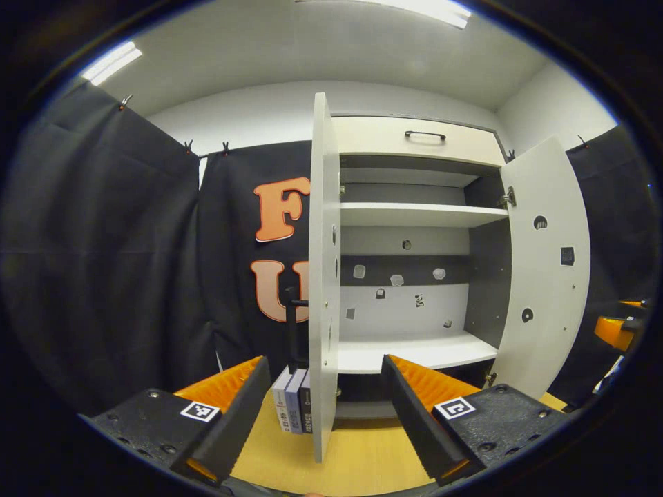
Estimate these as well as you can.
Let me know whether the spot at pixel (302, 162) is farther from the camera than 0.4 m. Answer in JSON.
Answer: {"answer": true}
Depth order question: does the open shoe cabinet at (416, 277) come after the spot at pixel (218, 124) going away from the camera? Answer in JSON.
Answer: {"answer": false}
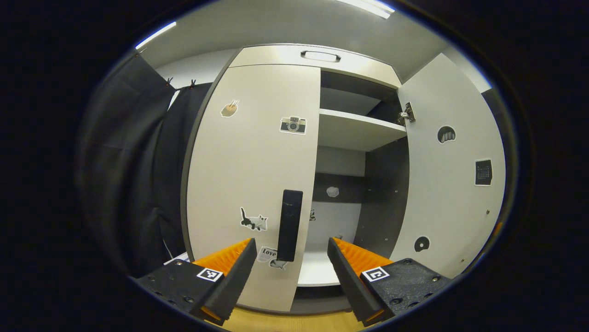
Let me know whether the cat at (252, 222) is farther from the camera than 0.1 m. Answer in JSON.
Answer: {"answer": true}
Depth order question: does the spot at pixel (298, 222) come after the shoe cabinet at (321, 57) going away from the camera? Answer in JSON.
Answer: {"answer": false}
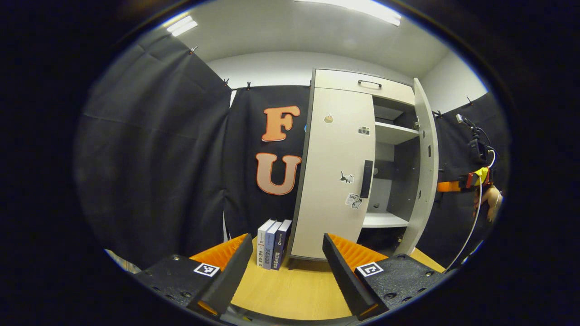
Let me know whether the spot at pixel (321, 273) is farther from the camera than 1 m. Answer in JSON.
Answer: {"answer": false}
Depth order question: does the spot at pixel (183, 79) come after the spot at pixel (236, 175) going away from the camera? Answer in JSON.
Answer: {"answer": false}
